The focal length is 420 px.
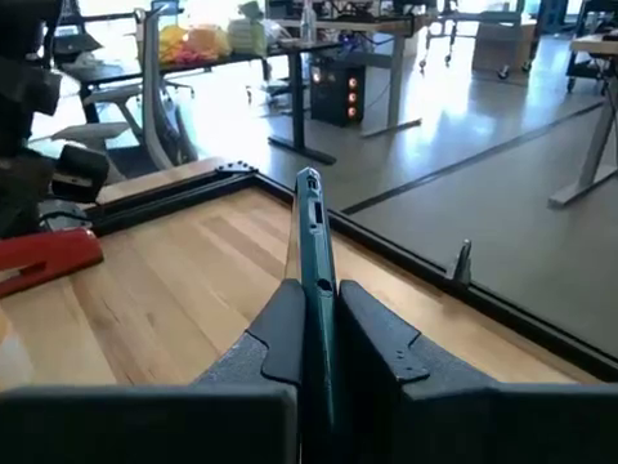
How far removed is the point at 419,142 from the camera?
3.282m

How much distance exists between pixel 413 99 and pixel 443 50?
3.942ft

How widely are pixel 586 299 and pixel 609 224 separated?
68.8 centimetres

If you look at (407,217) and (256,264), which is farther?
(407,217)

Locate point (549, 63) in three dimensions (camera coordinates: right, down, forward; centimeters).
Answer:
(294.9, -206.8, 524.1)

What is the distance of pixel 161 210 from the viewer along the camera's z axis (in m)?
0.664

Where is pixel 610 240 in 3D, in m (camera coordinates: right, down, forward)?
(1.422, 0.039, 2.029)

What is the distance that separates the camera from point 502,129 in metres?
3.467

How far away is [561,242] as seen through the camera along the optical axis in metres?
2.021

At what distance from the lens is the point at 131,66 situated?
2.087 meters

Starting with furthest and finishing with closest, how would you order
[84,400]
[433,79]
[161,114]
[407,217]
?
[433,79], [407,217], [161,114], [84,400]

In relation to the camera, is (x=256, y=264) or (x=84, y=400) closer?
(x=84, y=400)

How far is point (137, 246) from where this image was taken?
587mm

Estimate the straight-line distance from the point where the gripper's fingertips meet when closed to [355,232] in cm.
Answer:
47.4

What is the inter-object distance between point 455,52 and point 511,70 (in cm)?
67.3

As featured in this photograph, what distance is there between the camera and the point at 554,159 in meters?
2.897

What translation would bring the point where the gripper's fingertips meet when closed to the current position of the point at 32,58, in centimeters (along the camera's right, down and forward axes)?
(-24.2, -16.6, 23.3)

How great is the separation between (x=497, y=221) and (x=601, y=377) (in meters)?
1.986

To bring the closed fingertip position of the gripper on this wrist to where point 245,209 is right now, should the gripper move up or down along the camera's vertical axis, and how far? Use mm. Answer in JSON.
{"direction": "up", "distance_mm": 55}

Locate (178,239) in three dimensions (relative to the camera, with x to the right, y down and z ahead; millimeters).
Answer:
(-191, 10, 602)

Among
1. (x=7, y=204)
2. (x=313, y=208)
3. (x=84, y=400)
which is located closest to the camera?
(x=84, y=400)

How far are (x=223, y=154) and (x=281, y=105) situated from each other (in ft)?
4.372

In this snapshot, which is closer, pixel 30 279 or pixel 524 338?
pixel 524 338

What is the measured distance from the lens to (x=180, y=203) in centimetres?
68.1

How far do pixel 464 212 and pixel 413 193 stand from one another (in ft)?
1.055

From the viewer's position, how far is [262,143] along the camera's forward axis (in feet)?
11.175

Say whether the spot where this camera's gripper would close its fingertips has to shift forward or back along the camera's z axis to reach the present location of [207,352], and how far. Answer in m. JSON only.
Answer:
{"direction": "forward", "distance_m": 0.302}
